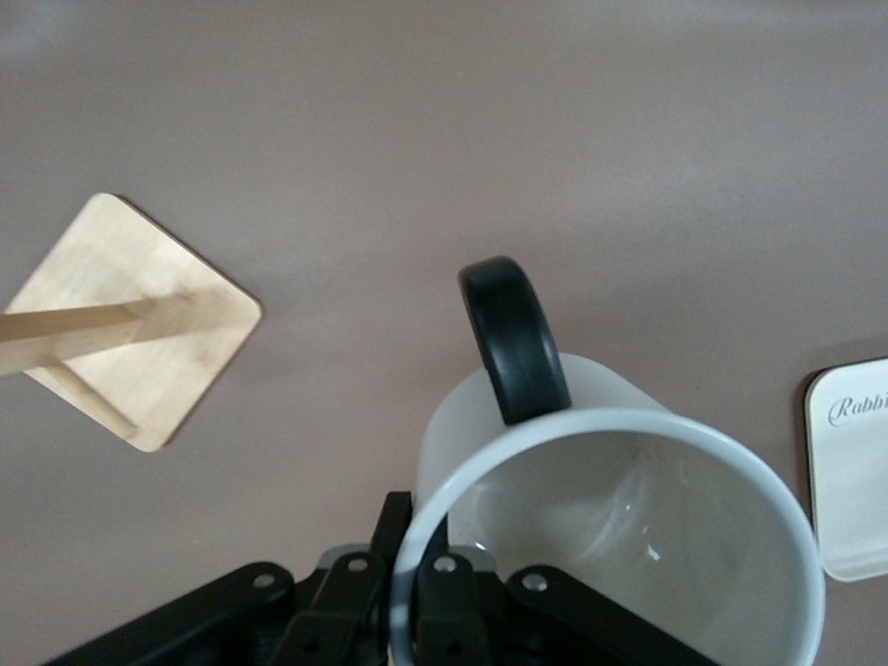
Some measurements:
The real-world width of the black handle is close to 0.6 inches.
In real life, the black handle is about 1.6 inches long.
